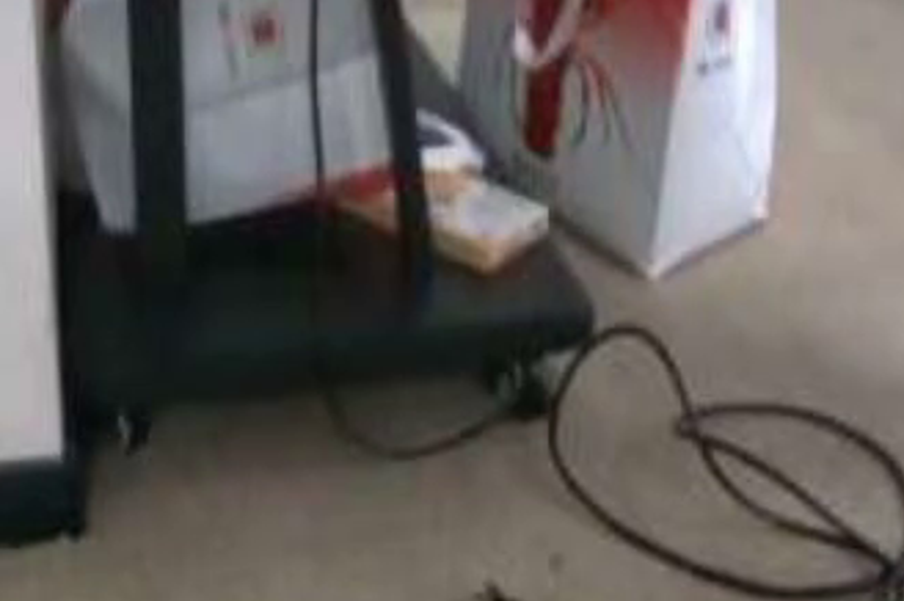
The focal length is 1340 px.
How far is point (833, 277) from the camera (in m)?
1.27
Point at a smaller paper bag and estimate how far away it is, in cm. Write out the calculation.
Pixel: (629, 12)
Edge pixels: (461, 9), (774, 33)
Apparent size = √((774 - 461)² + (33 - 9)²) = 314 px
True size ≈ 31.2 cm
Distance = focal length × true size / apparent size = 1340 × 31.2 / 314 = 133.1 cm
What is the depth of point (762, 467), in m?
1.02
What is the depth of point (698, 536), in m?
0.95
